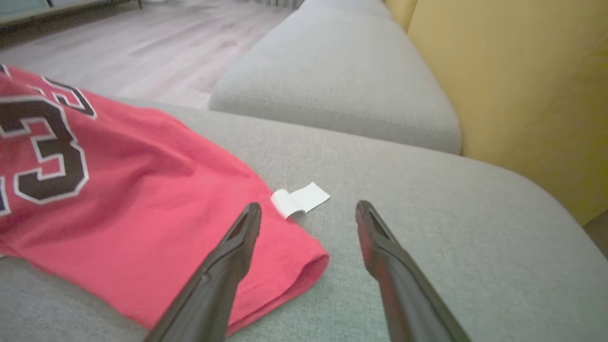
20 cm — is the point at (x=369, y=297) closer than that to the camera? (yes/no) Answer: Yes
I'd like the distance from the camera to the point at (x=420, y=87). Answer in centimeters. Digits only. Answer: 53.5
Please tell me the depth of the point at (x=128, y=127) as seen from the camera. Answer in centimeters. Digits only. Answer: 20.1
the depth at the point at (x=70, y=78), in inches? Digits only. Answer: 44.0
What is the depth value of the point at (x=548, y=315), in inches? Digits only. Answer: 6.9
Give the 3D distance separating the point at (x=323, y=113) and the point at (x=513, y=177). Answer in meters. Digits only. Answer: 0.321
